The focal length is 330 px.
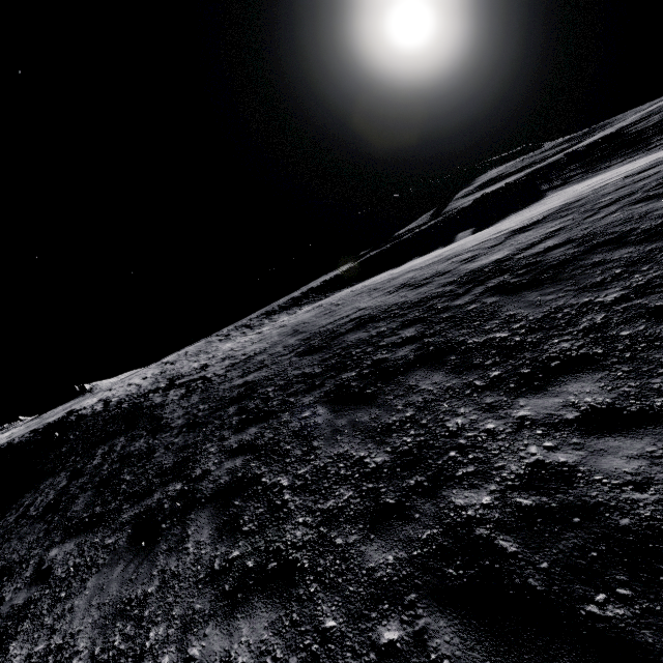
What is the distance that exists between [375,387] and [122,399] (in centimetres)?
1796

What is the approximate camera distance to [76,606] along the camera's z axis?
15.7ft

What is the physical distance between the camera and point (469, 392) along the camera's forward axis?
4.55 m

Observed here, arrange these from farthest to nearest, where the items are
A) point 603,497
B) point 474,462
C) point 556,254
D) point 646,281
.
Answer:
1. point 556,254
2. point 646,281
3. point 474,462
4. point 603,497

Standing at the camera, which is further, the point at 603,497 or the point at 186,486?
the point at 186,486

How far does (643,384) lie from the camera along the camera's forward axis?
324cm

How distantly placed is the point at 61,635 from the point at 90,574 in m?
1.00

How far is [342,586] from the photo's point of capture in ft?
9.97

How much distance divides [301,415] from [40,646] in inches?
183

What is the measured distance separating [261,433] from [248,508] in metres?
2.03

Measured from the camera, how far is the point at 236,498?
16.9 ft

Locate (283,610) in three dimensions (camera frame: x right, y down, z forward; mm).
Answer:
(-455, 2635, 3129)

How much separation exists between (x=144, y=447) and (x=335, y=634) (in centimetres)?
928

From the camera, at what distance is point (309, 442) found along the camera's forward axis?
5.52 meters

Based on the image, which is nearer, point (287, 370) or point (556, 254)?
point (556, 254)

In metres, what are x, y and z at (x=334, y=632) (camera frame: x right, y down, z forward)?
(0.02, 2.48, 2.73)

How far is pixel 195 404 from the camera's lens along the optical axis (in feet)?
37.3

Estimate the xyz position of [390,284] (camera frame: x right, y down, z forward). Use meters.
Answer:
(2.49, -2.01, 14.12)

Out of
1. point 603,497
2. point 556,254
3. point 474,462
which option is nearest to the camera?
point 603,497

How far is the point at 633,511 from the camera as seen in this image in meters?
2.37

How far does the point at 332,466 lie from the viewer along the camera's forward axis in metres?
4.66

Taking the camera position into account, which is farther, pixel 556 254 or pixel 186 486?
pixel 556 254

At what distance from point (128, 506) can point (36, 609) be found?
1.89 metres
